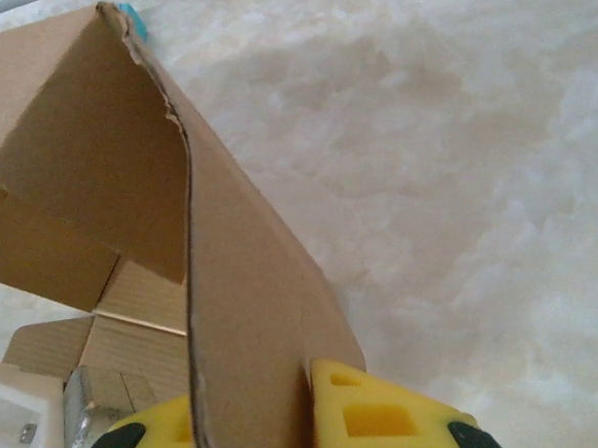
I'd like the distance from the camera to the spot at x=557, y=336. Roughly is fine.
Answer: approx. 18 cm
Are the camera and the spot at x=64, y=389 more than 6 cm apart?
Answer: yes
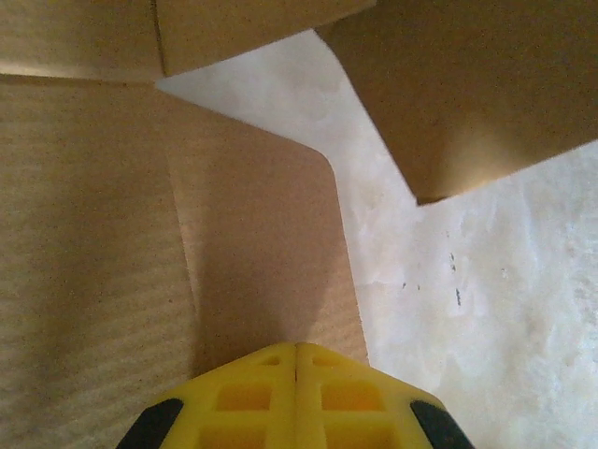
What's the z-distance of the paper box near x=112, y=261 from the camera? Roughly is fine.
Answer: approx. 8 cm
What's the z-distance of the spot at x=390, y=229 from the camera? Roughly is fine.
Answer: approx. 13 cm
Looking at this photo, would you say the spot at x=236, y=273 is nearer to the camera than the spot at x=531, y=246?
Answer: yes
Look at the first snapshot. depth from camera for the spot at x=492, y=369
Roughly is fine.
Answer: approx. 18 cm
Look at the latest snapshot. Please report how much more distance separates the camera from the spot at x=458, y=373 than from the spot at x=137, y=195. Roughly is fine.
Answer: approx. 6 cm
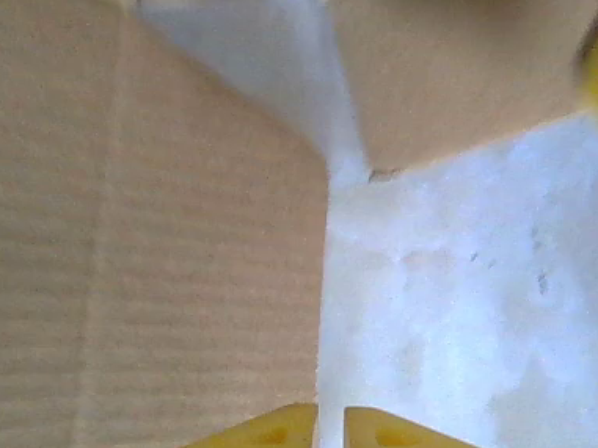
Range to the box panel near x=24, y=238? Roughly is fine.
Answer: approx. 11 cm
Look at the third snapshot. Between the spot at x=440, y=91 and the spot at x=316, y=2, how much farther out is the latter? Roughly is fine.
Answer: approx. 3 cm
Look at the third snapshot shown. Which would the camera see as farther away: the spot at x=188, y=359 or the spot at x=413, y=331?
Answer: the spot at x=413, y=331
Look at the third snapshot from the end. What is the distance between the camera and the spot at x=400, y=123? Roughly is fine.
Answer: approx. 24 cm
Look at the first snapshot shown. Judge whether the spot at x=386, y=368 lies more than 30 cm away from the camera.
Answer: no
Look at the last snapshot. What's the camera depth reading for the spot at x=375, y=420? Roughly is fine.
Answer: approx. 8 cm
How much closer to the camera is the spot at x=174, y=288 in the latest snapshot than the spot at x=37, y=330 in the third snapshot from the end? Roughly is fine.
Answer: 13 cm
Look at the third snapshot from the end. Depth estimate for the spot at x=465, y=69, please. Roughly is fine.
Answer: approx. 24 cm
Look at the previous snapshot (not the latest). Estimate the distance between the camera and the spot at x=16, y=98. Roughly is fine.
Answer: approx. 7 cm
